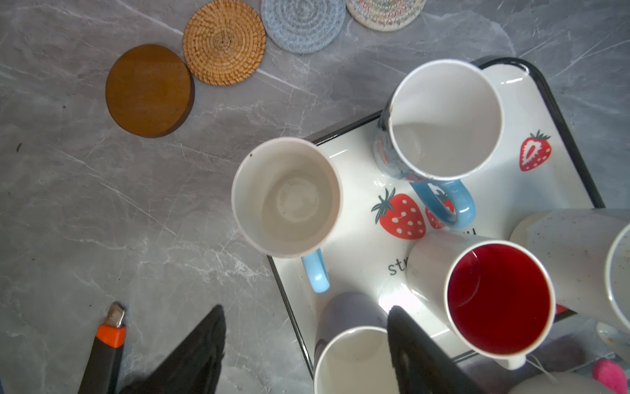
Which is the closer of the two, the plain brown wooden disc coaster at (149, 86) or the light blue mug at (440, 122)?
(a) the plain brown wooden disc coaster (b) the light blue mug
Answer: b
